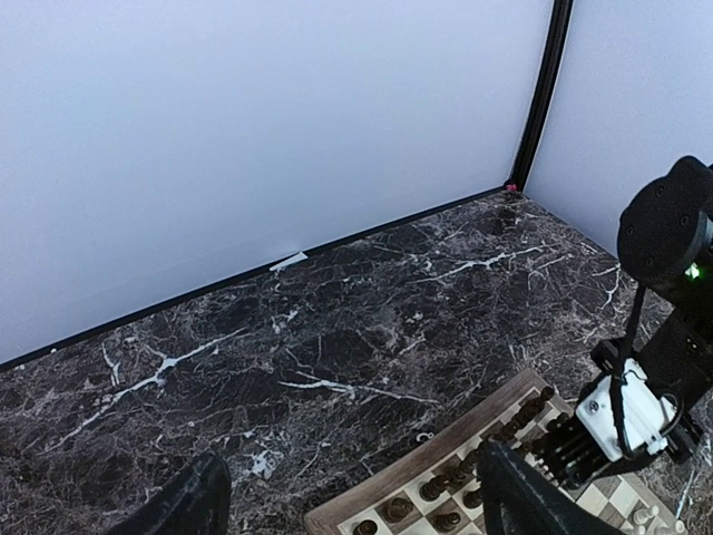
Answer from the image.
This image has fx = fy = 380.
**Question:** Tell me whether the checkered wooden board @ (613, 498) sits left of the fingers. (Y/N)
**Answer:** N

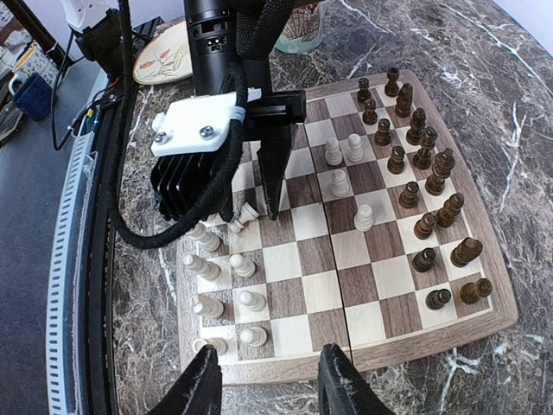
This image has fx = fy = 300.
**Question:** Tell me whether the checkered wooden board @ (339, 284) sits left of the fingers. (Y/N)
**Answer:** N

